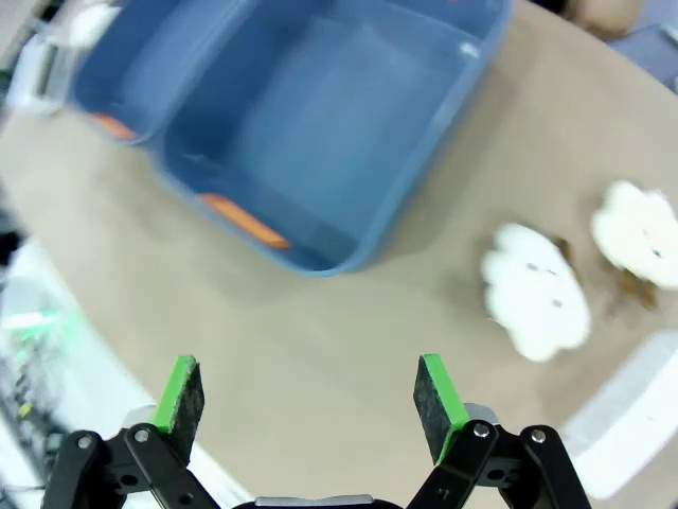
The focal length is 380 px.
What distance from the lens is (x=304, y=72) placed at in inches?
13.85

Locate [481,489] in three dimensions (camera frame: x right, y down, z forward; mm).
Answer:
(125, 201, 281)

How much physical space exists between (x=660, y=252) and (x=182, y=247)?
45.0 centimetres

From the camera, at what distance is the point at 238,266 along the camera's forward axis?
362mm

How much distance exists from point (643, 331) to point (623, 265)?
6.7 cm

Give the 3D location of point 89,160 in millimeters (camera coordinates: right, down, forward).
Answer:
(-348, -141, 442)

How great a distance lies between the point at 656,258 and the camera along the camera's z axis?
232 millimetres

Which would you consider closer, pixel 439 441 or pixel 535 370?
pixel 439 441

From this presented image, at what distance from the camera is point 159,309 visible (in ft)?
1.27

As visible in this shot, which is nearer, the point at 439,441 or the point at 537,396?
the point at 439,441

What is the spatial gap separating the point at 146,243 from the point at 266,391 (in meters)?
0.21

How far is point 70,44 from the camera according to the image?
0.50m

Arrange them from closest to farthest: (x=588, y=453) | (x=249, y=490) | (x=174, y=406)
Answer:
(x=174, y=406)
(x=588, y=453)
(x=249, y=490)

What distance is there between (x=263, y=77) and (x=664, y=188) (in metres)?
0.40

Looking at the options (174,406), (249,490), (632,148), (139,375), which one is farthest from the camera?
(139,375)

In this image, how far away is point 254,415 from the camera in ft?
1.13

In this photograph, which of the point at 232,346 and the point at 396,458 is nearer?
the point at 396,458

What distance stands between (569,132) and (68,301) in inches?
33.67

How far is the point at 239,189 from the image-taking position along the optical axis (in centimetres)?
36.2

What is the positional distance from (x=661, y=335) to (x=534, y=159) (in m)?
0.19

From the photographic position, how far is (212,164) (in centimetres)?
35.9

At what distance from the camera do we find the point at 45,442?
59.9 cm

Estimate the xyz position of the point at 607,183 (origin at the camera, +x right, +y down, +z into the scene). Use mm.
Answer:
(238, -69, 277)
